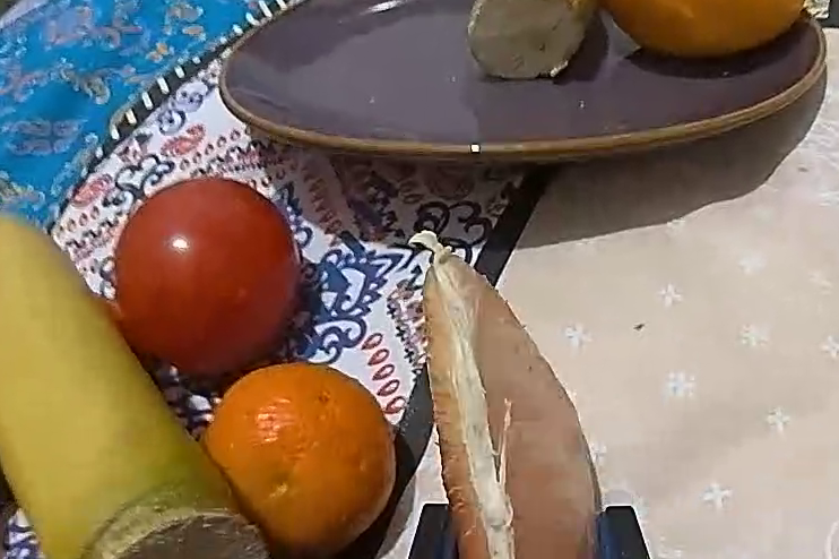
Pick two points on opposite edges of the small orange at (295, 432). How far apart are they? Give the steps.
Physical size ≈ 3.7 cm
Edge pixels: (256, 368), (360, 536)
Apparent size = sqrt((360 - 256)^2 + (536 - 368)^2) = 198 px
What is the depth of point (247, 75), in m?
0.198
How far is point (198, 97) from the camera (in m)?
0.228
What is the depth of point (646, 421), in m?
0.136
